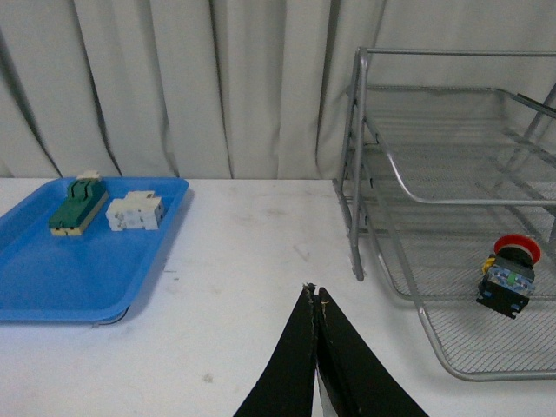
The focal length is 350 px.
Input: I'd like the distance from the camera to the white terminal block seen at [135, 212]. No need to be exact.
Output: 21 inches
Input: How wide does the white terminal block seen at [135, 212] measure? No need to be exact.
Output: 3 inches
Input: How long is the green-and-beige component seen at [78, 204] physically? No need to be exact.
Output: 5 inches
